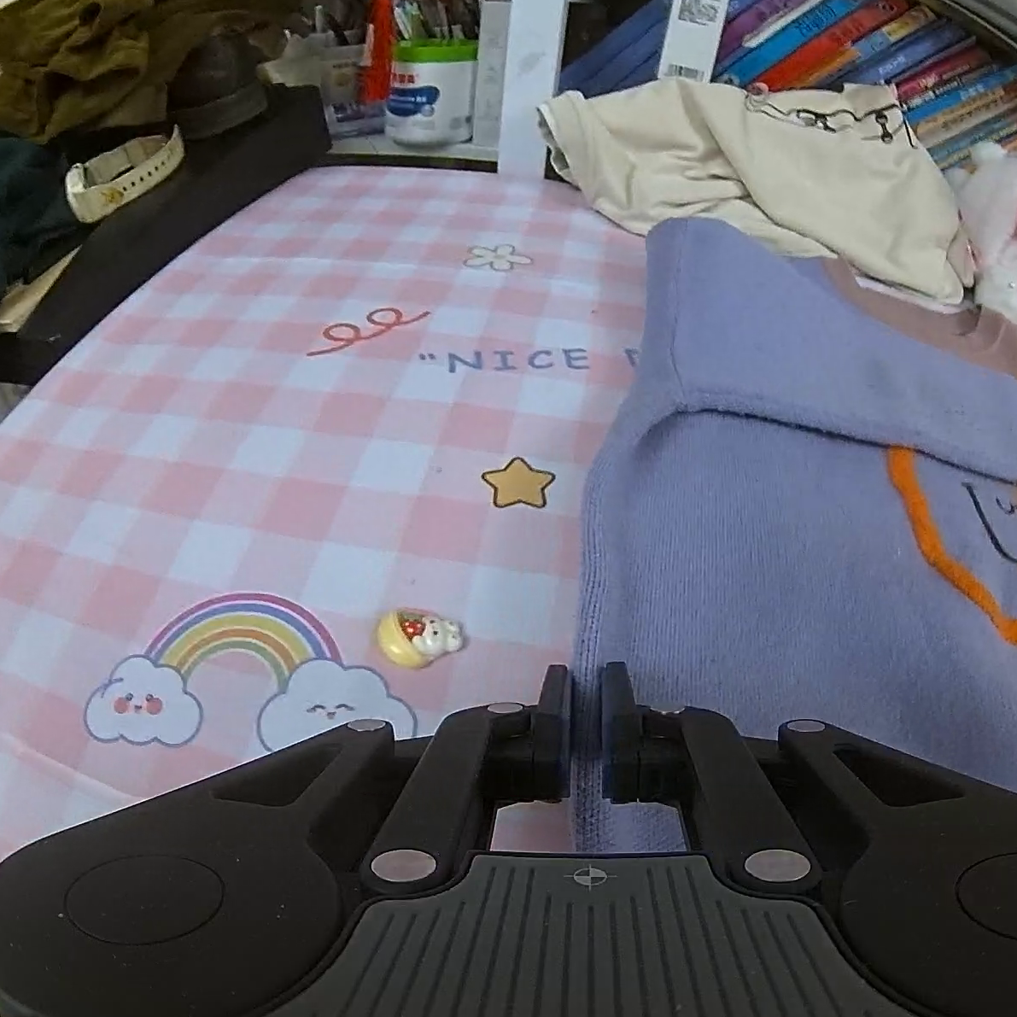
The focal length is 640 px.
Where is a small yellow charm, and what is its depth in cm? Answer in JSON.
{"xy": [412, 639], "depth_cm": 17.0}
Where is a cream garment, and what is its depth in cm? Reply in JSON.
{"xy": [664, 149], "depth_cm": 39.6}
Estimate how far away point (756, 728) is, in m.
0.158
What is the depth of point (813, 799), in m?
0.077
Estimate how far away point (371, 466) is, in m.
0.220
